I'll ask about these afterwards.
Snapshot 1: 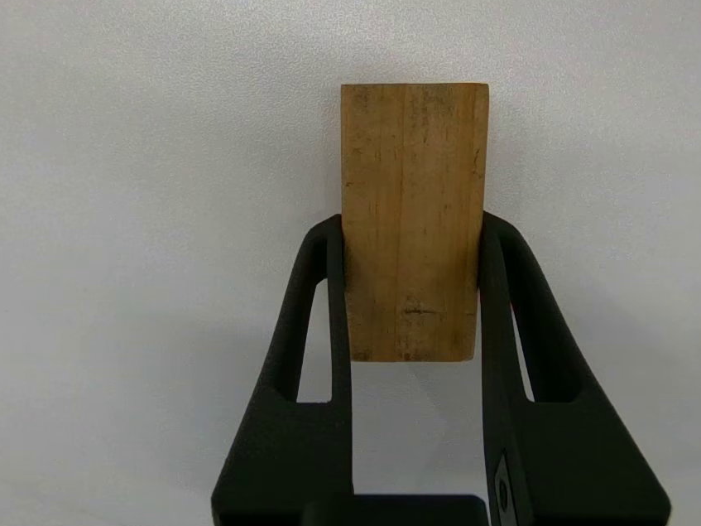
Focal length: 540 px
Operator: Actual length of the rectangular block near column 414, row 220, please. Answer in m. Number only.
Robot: 0.065
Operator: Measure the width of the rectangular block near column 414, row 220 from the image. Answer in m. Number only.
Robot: 0.032
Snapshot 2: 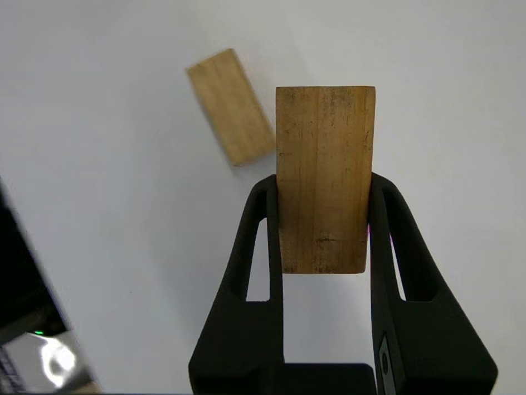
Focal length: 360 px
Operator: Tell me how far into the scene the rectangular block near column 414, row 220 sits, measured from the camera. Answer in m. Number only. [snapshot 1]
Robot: 0.122
